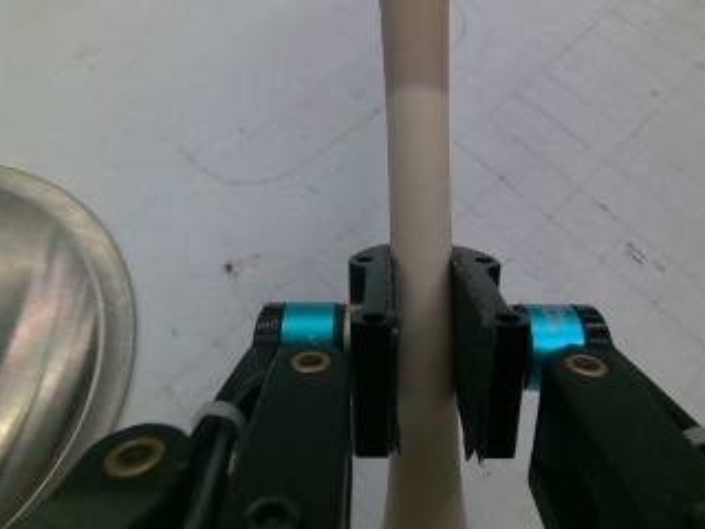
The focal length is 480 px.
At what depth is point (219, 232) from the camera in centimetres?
17.1

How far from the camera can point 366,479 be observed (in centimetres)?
13.7

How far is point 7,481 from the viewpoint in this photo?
135 mm

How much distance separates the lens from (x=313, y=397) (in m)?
0.062

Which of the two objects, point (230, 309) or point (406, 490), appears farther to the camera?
point (230, 309)

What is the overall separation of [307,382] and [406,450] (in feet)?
0.139

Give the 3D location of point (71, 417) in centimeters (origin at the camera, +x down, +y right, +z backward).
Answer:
(4.5, -8.1, -14.2)

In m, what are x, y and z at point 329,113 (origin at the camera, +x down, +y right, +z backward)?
(-0.061, -0.009, -0.194)

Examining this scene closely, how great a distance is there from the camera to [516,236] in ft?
0.566

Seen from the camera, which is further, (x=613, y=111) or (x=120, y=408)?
(x=613, y=111)

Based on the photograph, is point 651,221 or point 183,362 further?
point 651,221

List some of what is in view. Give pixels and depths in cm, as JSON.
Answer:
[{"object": "pale handle", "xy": [417, 166], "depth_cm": 9.1}]

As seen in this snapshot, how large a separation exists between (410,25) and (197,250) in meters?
0.107

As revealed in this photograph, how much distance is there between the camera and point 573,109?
0.198m

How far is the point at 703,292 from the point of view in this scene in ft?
0.542

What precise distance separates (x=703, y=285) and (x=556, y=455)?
140 millimetres

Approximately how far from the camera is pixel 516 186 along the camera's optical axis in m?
0.181

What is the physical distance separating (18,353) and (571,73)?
0.233 meters
